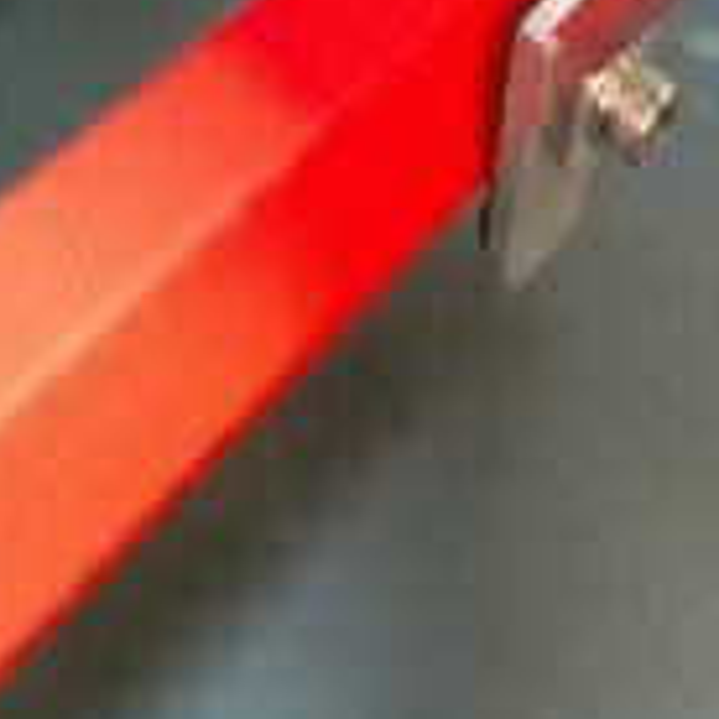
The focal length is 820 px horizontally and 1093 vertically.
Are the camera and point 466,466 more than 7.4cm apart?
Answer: yes
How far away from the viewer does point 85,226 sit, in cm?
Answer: 10.7cm
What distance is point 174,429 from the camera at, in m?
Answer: 0.113m
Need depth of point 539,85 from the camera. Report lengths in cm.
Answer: 11.6cm
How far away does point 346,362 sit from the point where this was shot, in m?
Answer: 0.173m
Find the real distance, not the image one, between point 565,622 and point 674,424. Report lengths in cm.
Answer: 4.0cm
